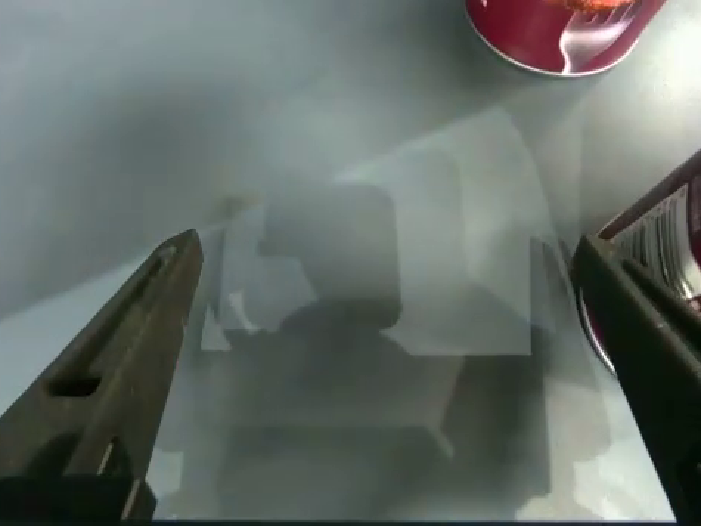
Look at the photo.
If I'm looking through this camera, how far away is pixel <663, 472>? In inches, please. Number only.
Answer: 3.6
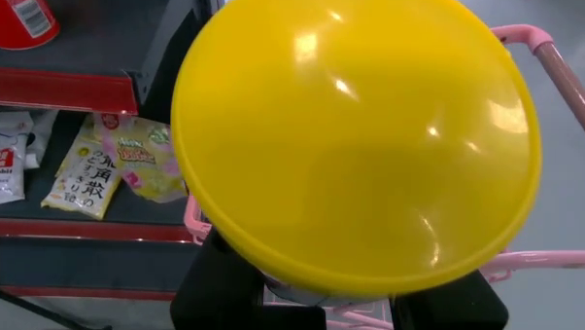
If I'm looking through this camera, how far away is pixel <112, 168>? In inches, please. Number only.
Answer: 28.1
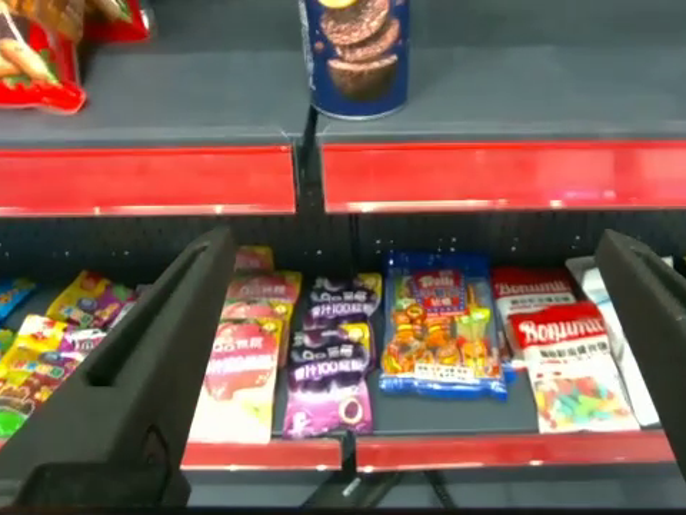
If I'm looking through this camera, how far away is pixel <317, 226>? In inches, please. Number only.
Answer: 28.1
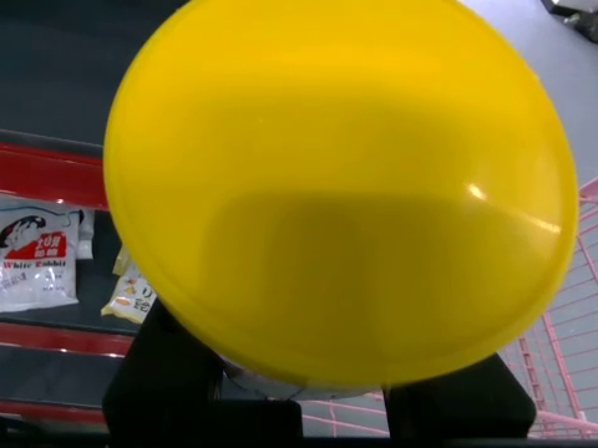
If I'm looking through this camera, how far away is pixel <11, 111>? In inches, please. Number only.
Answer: 10.9
